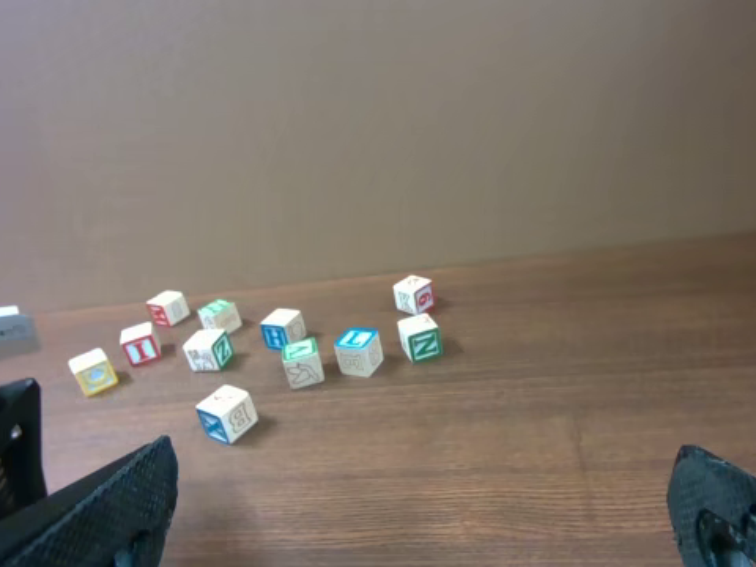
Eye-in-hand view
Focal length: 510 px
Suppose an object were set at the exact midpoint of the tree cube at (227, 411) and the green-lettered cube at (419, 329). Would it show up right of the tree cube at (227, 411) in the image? yes
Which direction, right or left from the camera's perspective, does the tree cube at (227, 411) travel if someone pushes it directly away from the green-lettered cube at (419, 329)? left
